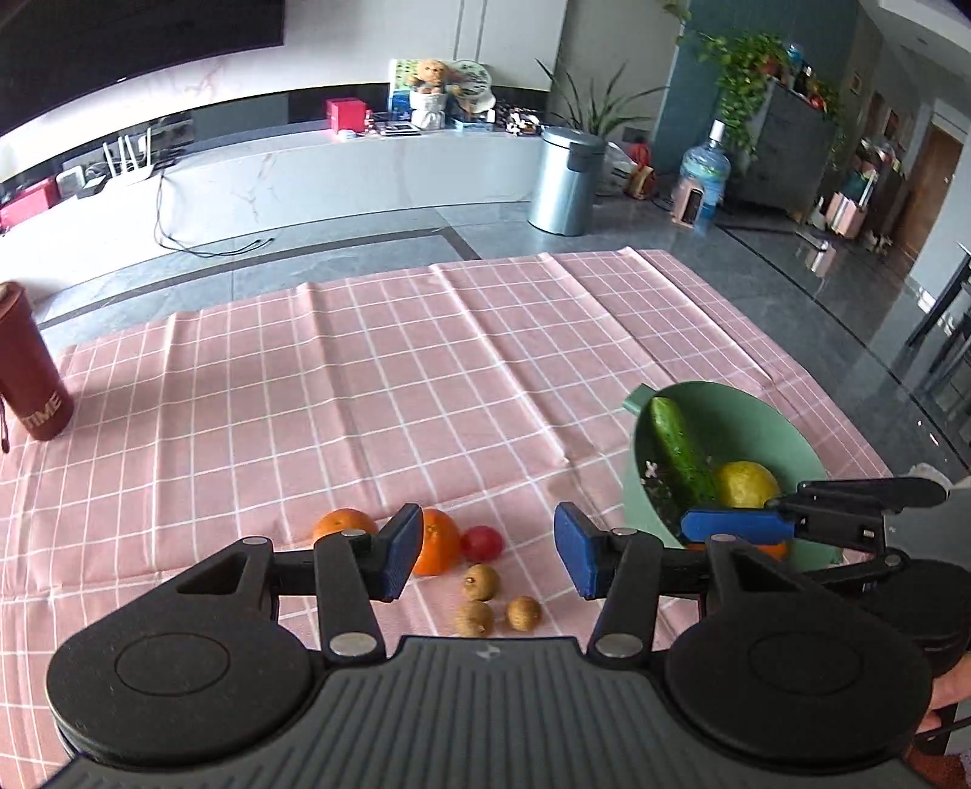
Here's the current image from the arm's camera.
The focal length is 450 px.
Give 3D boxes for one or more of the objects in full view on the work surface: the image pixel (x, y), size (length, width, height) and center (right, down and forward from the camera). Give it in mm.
- brown round fruit: [480, 582], [23, 19, 23], [-4, 130, 288] mm
- red round fruit: [480, 543], [30, 21, 20], [-3, 109, 311] mm

